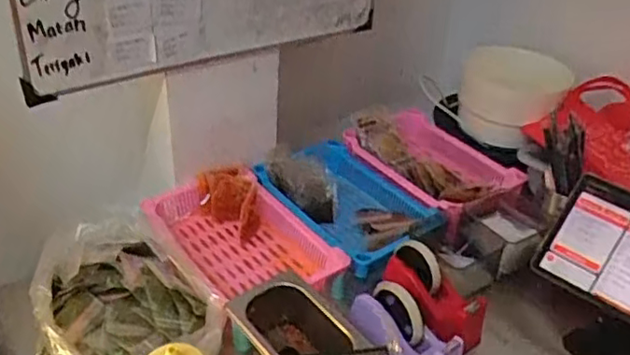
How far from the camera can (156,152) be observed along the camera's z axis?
921mm

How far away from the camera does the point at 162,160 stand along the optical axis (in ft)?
3.074

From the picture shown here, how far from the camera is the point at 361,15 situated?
1.052 m

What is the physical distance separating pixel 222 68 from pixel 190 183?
192 millimetres

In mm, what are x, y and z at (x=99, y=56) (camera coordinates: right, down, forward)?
(-274, -154, 789)

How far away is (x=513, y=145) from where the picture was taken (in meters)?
1.201

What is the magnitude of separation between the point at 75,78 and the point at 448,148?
26.64 inches

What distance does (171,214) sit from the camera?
0.977 m

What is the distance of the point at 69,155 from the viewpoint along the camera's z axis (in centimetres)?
82.6

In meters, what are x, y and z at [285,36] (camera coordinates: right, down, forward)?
(-0.055, -0.258, 1.143)

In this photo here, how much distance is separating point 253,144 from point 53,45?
0.361m

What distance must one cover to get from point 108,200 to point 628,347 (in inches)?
29.40

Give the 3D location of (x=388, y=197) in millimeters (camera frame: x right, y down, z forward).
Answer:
(129, 35, 1089)

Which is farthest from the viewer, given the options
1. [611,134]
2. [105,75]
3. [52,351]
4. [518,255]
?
[611,134]

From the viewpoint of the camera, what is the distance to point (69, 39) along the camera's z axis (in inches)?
29.56

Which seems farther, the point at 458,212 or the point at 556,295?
the point at 458,212

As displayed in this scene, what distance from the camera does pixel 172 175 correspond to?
0.971m

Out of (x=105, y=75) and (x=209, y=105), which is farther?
(x=209, y=105)

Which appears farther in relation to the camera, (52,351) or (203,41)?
(203,41)

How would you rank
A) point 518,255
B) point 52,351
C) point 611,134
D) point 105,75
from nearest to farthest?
1. point 52,351
2. point 105,75
3. point 518,255
4. point 611,134

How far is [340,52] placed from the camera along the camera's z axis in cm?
125.7

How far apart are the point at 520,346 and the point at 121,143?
630 millimetres

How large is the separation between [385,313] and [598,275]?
304 millimetres
